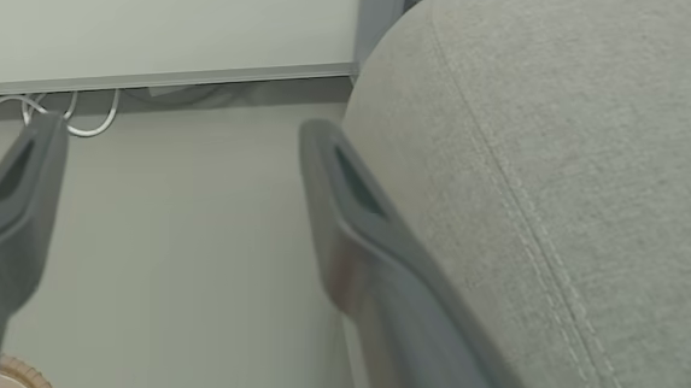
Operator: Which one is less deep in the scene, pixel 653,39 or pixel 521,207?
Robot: pixel 521,207
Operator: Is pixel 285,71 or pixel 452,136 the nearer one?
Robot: pixel 452,136
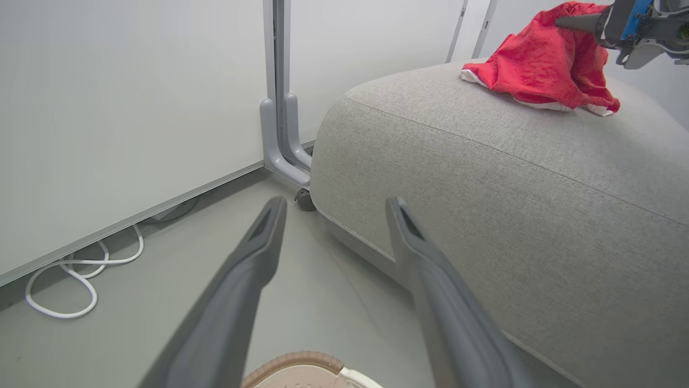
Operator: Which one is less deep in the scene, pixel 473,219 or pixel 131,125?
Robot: pixel 473,219
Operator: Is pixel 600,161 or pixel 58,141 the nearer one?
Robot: pixel 600,161
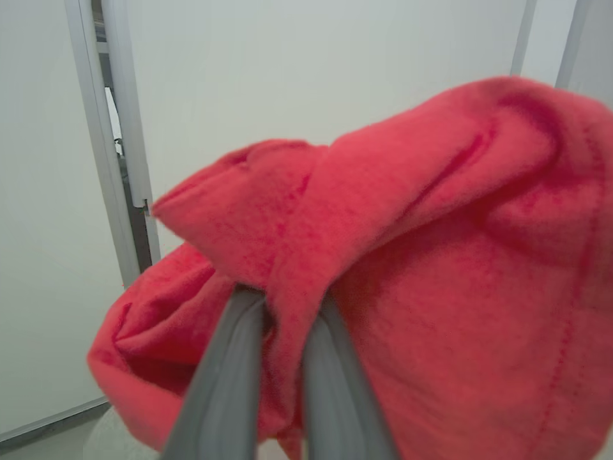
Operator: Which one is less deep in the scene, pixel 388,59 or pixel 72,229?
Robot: pixel 72,229
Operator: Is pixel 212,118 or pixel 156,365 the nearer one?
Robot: pixel 156,365
